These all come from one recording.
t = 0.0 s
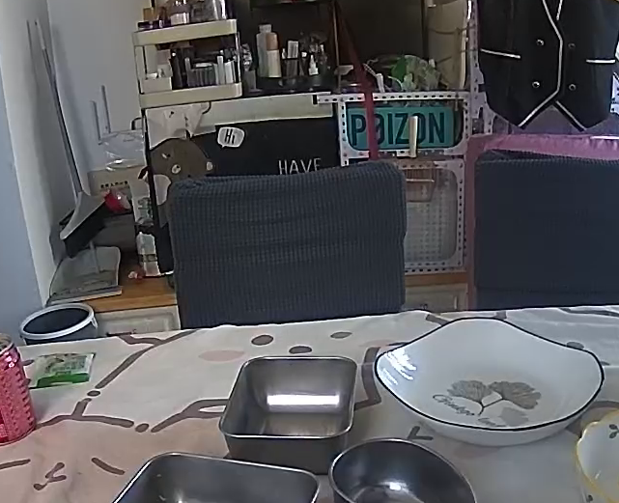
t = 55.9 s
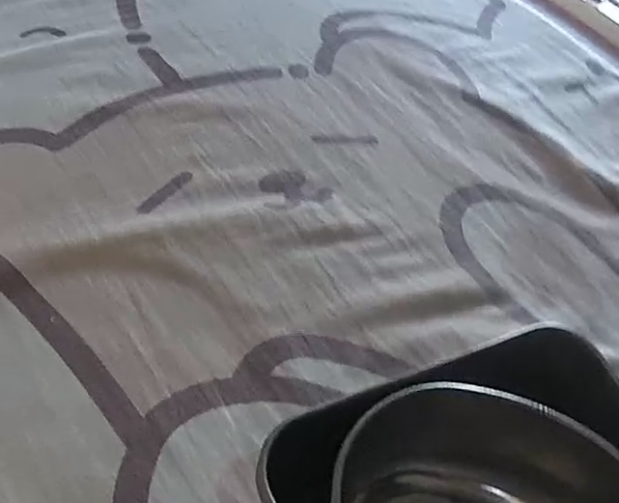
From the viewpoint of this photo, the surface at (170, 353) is 0.27 meters away.
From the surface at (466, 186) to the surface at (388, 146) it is 0.05 meters.
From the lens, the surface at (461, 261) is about 0.34 meters away.
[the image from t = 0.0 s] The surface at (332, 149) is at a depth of 2.28 meters.
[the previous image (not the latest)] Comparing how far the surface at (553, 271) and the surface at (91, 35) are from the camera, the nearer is the surface at (553, 271).
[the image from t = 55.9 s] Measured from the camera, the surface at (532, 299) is 0.33 meters away.
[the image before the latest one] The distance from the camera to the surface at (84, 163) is 2.71 meters.
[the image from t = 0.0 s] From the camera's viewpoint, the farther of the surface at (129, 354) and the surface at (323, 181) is the surface at (323, 181).
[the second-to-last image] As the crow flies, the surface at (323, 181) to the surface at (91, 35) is 1.80 meters.
